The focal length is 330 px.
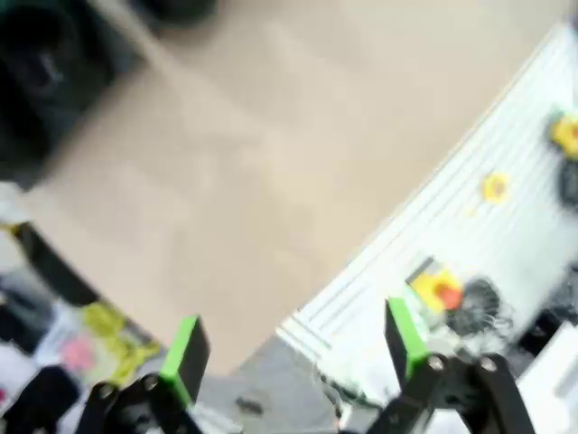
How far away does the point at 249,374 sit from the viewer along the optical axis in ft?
4.75

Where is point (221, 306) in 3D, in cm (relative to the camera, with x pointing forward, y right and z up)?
(42.4, -9.2, -11.2)

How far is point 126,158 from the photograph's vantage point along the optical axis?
0.37 metres

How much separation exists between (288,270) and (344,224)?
94 millimetres

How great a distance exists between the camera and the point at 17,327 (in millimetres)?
1097

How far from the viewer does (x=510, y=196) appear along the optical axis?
60.0cm

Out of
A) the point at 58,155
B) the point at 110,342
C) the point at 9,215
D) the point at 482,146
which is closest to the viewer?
the point at 58,155

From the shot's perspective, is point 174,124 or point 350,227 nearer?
point 174,124

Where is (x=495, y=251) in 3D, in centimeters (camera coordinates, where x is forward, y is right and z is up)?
(62.3, 45.0, -6.4)

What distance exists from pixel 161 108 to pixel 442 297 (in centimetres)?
52.9

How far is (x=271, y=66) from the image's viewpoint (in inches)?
14.54

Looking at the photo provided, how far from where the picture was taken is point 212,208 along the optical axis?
397 millimetres

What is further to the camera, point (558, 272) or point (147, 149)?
point (558, 272)

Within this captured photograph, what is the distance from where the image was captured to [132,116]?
1.181 ft

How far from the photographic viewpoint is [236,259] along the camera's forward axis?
413 millimetres

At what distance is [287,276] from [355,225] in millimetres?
111

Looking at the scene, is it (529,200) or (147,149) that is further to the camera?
(529,200)

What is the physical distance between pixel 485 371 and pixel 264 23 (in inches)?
16.24

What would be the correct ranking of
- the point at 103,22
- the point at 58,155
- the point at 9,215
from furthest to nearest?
the point at 9,215 → the point at 58,155 → the point at 103,22

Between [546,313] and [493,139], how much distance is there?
519mm

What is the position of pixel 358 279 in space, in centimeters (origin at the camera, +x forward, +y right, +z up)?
(59.5, 12.5, -10.6)

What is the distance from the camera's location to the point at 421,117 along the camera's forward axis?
403mm

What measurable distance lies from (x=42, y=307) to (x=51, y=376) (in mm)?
346
